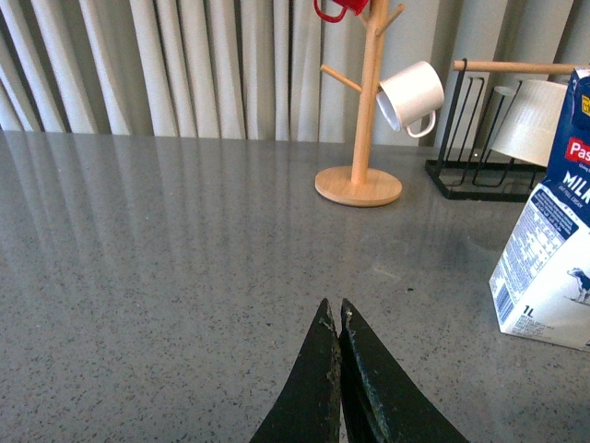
Input: Which is further into the scene, the spot at (127, 261) or the spot at (245, 80)?
Output: the spot at (245, 80)
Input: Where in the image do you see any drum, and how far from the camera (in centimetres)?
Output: no drum visible
Input: The spot at (346, 103) or the spot at (174, 246): which one is farther away from the camera?
Output: the spot at (346, 103)
Input: Do you have the milk in sight? Answer yes or no.
Output: yes
